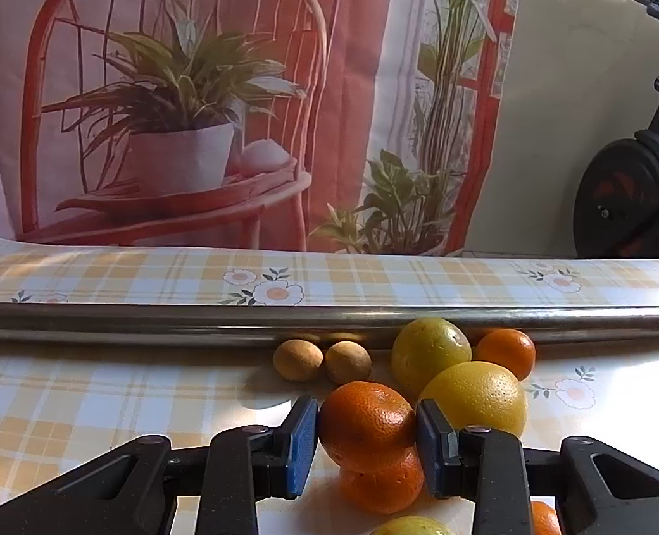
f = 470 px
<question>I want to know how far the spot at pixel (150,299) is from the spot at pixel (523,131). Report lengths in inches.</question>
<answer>51.2 inches.</answer>
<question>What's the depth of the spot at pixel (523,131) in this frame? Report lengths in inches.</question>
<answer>52.2 inches.</answer>
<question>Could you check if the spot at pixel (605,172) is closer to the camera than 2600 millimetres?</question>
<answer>Yes.</answer>
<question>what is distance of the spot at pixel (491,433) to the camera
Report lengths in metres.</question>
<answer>0.102 metres.</answer>
